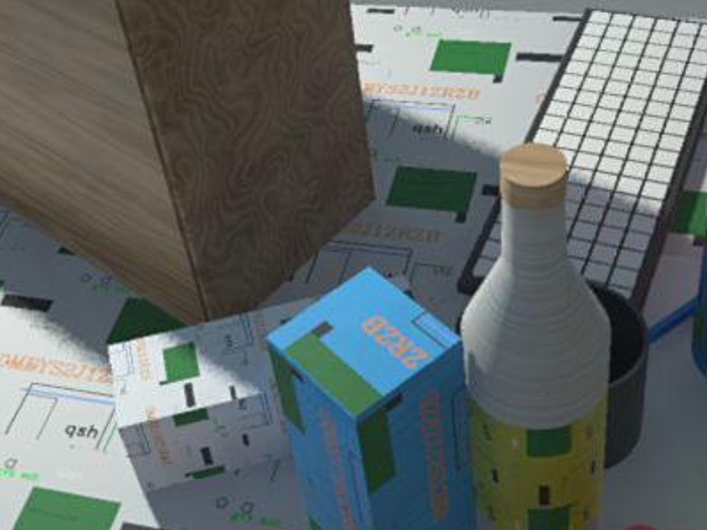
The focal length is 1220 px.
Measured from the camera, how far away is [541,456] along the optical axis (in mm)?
665

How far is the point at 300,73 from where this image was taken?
2.790 feet

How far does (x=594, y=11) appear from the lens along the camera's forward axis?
1115 millimetres

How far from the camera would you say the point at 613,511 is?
78.2cm

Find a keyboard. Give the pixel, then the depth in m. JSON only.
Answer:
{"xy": [621, 142], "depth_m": 0.993}

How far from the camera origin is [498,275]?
2.011 feet

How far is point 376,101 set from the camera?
108.7 centimetres

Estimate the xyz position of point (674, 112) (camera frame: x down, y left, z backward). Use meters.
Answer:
(-0.124, -0.259, -1.008)

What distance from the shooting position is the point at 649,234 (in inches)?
36.23

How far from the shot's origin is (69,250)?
3.268 feet

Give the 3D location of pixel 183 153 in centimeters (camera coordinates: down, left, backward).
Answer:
(-7.3, 11.1, -78.8)
